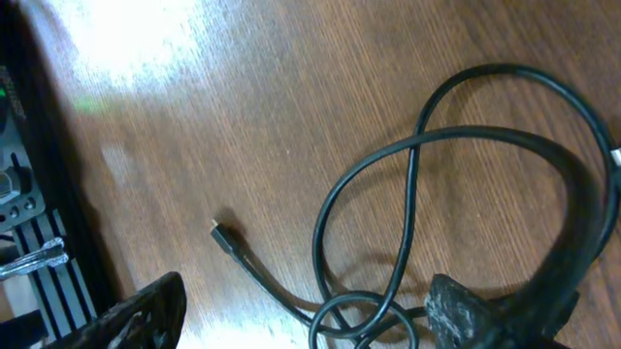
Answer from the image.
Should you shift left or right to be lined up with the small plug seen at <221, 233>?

Left

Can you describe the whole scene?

A black cable curls in loops across a brown wood-grain surface, with part of it blurred close to the camera. Dark gripper parts show along the bottom edge, and a black object with slots sits at the left. Bright light reflects off the surface near the top left.

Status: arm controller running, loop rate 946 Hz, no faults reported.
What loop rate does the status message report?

The reported loop rate is 946 Hz.

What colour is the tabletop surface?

Brown

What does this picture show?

A black cable lies looped on a brown wood-grain surface, with a dark slotted object at the left edge.

